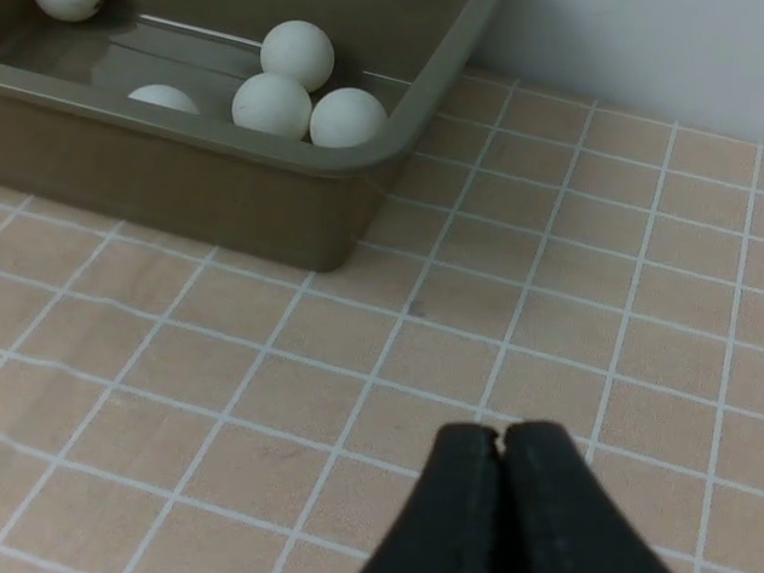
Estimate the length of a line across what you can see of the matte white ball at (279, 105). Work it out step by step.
Real span ~ 3.8 cm
Edges: (236, 94), (310, 113)
Span in pixels = sqrt((310 - 236)**2 + (113 - 94)**2) = 76 px
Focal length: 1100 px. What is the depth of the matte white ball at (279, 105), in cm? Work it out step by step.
Distance from the camera = focal length * real span / span in pixels = 1100 * 3.8 / 76 = 55.0 cm
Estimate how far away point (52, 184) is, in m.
0.513
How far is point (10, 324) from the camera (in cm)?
46.5
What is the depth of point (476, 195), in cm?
55.9
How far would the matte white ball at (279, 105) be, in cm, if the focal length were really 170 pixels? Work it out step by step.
Distance from the camera = focal length * real span / span in pixels = 170 * 3.8 / 76 = 8.5 cm
